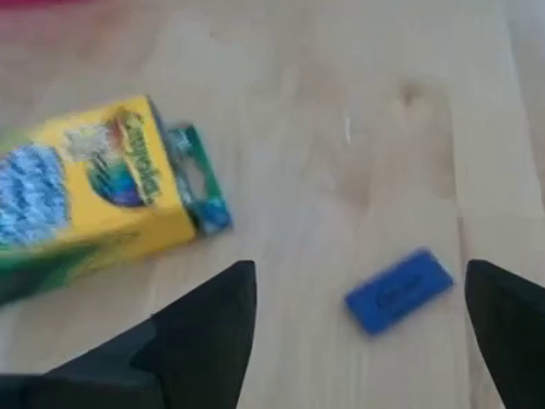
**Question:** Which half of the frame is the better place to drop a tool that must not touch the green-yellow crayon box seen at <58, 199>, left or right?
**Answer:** right

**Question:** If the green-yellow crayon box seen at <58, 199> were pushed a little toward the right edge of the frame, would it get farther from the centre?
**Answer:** no

